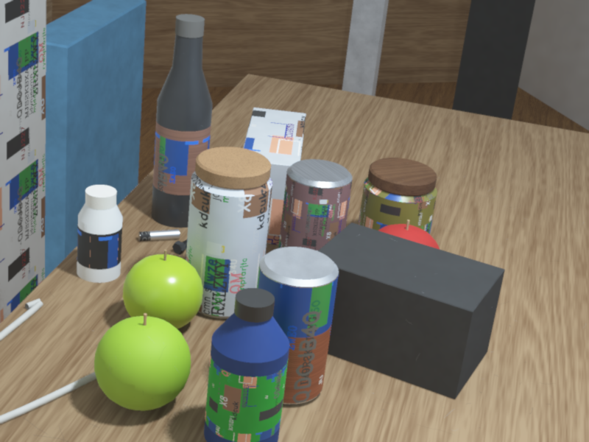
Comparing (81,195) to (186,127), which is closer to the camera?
(186,127)

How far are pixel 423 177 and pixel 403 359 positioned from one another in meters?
0.249

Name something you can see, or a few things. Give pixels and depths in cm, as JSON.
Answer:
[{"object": "can", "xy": [302, 314], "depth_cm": 86.9}, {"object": "bottle", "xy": [180, 124], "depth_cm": 114.5}]

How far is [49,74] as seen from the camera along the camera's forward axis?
6.899 feet

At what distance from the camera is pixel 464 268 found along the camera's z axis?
3.209 ft

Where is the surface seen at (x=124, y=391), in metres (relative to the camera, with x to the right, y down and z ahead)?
(-0.134, 0.135, 0.849)

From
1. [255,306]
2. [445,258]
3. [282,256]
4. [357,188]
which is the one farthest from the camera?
[357,188]

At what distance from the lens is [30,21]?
173.0cm

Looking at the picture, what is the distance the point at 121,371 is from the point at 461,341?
291mm

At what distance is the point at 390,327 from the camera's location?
0.950 meters

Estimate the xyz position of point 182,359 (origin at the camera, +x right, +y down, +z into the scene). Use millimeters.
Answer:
(-90, 111, 865)

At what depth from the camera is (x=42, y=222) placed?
6.343 feet

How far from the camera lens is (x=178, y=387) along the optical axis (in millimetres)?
866

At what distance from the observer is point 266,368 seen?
810 mm

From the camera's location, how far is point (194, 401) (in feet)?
2.964

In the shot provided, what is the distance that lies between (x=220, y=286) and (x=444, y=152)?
1.918 ft

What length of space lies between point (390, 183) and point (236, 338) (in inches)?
14.40

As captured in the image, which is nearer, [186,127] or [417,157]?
[186,127]
